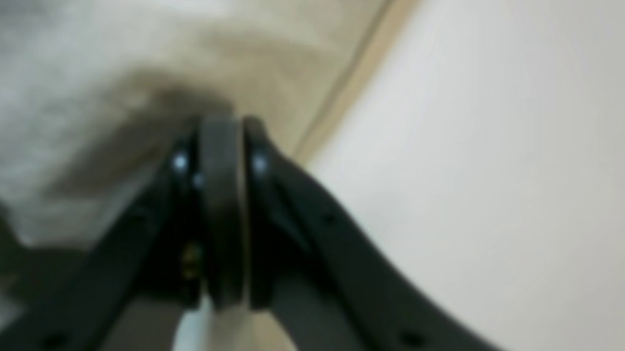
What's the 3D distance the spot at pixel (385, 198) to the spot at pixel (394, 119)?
Just about 2.5 cm.
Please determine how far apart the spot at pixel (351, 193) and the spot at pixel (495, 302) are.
Best guess: 5.0 cm.
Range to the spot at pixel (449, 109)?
15.0 cm from the camera.
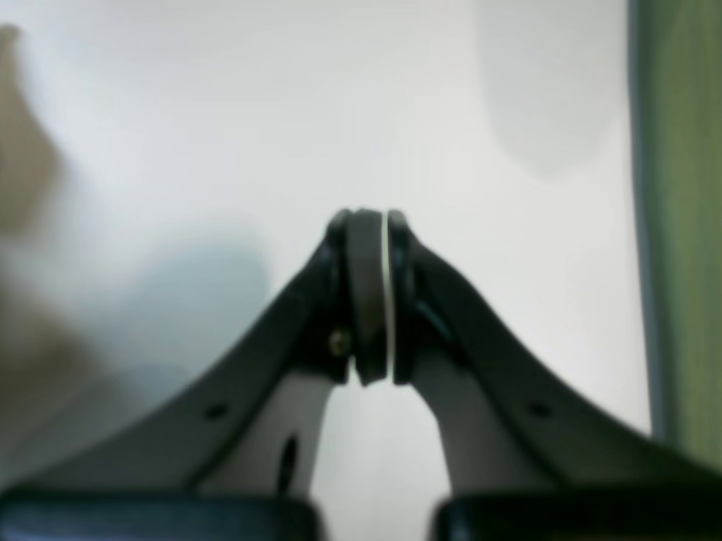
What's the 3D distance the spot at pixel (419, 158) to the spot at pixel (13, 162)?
Just about 17.6 cm.
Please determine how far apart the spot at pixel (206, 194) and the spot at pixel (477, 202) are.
Best guess: 12.6 cm.
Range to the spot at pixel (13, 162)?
17.9 cm from the camera.
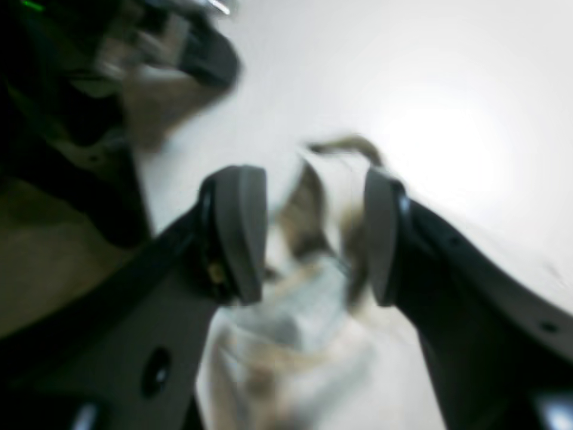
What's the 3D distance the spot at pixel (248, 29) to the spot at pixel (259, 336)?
Just about 25.9 cm.
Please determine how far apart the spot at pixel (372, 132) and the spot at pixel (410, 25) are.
Best guess: 11.4 cm.
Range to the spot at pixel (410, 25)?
28.2 cm from the camera.
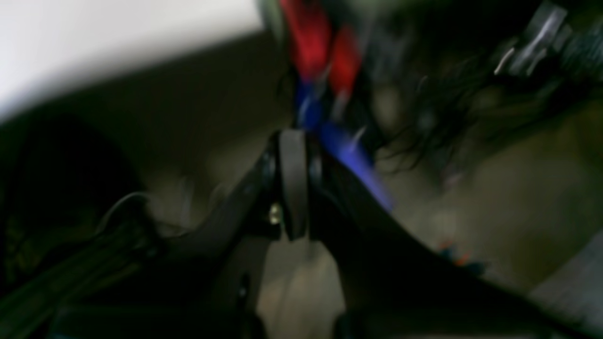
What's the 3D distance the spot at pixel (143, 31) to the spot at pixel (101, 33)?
Just about 1.9 cm.
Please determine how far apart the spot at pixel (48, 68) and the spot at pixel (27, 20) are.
Best guess: 2.5 cm.
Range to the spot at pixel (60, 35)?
12.2 cm from the camera.
